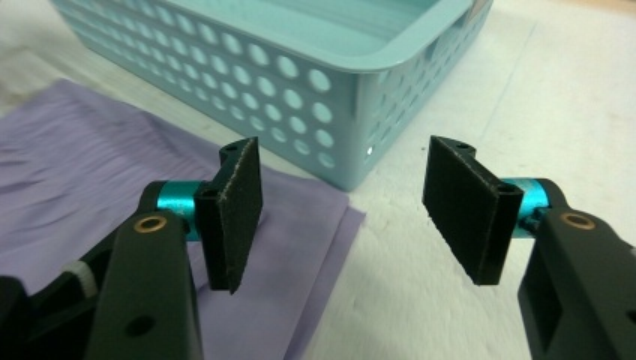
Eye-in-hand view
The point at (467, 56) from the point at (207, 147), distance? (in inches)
7.4
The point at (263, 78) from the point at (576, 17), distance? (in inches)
10.6
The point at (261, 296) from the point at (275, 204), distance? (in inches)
1.8
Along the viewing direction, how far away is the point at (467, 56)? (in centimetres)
23.1
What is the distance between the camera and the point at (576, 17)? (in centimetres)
25.5
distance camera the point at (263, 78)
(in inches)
5.4
